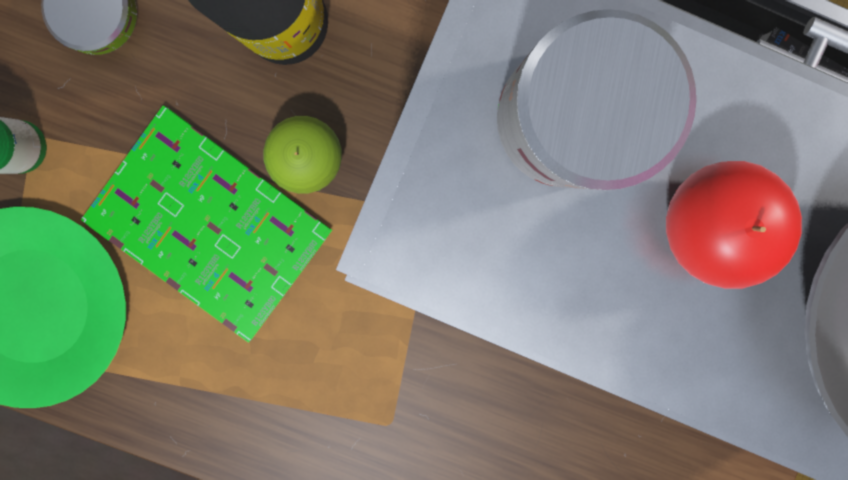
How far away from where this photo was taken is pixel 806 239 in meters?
0.46

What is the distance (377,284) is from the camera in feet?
1.52

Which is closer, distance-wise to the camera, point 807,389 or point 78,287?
point 807,389

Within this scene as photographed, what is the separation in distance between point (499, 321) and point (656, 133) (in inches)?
6.14

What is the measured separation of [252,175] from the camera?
2.845 ft

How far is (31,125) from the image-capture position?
0.86m

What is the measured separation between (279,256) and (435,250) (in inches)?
17.25

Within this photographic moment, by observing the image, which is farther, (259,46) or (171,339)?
(171,339)

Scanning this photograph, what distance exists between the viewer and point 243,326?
2.882ft

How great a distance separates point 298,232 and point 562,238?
0.46m

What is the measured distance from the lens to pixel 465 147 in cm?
45.9

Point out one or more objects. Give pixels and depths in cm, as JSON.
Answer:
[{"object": "book", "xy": [206, 224], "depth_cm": 87.1}]

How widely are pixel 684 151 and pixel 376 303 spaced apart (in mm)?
481

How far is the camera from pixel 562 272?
1.522 ft

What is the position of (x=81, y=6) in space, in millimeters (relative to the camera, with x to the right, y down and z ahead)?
(-334, -228, 831)

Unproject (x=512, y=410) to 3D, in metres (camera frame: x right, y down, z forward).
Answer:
(0.093, 0.179, 0.895)

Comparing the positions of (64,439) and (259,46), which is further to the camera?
(64,439)

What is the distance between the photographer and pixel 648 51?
1.138 ft
